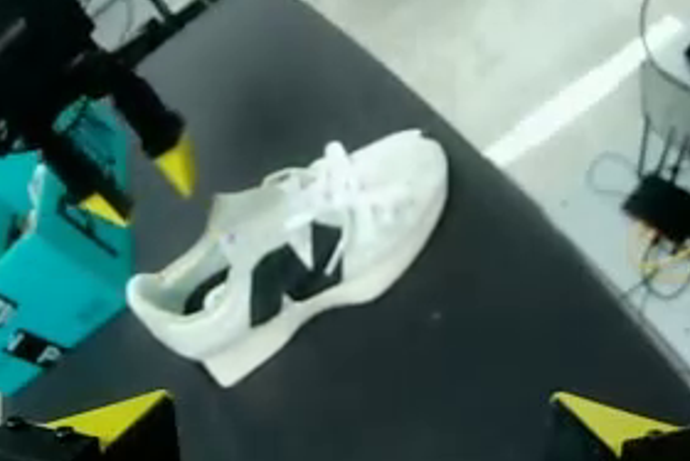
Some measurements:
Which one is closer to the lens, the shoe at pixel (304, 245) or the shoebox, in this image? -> The shoe.
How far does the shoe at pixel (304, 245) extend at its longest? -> Roughly 276 millimeters.
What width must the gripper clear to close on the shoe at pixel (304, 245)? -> Roughly 115 millimeters.
